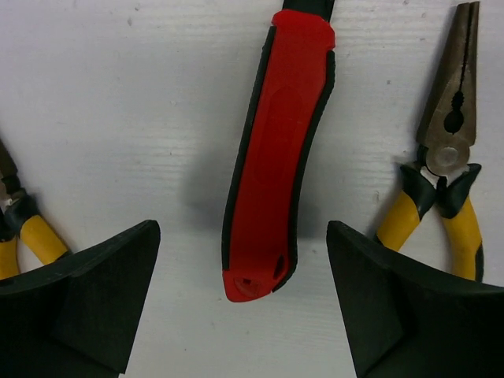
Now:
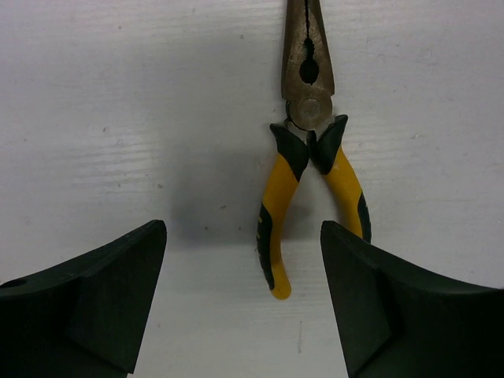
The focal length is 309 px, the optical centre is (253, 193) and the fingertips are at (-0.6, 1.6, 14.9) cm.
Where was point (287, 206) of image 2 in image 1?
[403, 242]
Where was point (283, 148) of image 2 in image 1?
[410, 188]
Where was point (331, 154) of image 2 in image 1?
[457, 201]
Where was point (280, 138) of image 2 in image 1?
[409, 179]
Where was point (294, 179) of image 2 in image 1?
[416, 219]
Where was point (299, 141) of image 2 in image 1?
[429, 184]
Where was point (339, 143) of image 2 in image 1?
[468, 192]
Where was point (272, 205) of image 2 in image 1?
[388, 238]
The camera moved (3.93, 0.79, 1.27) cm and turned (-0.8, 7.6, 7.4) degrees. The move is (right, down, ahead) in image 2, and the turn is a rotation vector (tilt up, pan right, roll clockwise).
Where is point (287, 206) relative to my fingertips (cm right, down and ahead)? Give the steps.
In image 1: (403, 242)
Lens distortion: small
Corrected for the turn = (403, 242) rotated by (0.8, -7.6, -7.4) degrees = (359, 219)
Disparity in x = 359 - 287 = 72 px
Pixels from centre = 359 - 253 = 106 px
Depth = (focal length × move right - pixels from centre × move ahead) / disparity = (309 × 3.93 - 106 × 1.27) / 72 = (1214.37 - 134.62) / 72 = 1079.75 / 72 = 15.0 cm
Right of the camera = (x - centre x) × depth / focal length = (287 - 253) × 15.0 / 309 = 1.7 cm
Down from the camera = (y - centre y) × depth / focal length = (206 - 193) × 15.0 / 309 = 0.6 cm
From the fingertips = (right, down, depth) - fingertips = (1.7, 0.6, 15.0) - (-0.6, 1.6, 14.9) = (2.3, -1.0, 0.1) cm
Would the fingertips close on that exact spot? maybe
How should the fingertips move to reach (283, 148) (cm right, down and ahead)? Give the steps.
In image 1: (410, 188)
Lens distortion: small
Corrected for the turn = (410, 188) rotated by (0.8, -7.6, -7.4) degrees = (360, 168)
Disparity in x = 360 - 283 = 77 px
Pixels from centre = 360 - 253 = 107 px
Depth = (focal length × move right - pixels from centre × move ahead) / disparity = (309 × 3.93 - 107 × 1.27) / 77 = (1214.37 - 135.89) / 77 = 1078.48 / 77 = 14.0 cm
Right of the camera = (x - centre x) × depth / focal length = (283 - 253) × 14.0 / 309 = 1.4 cm
Down from the camera = (y - centre y) × depth / focal length = (148 - 193) × 14.0 / 309 = -2.0 cm
From the fingertips = (right, down, depth) - fingertips = (1.4, -2.0, 14.0) - (-0.6, 1.6, 14.9) = (2.0, -3.6, -0.9) cm
Would the fingertips close on that exact spot? no
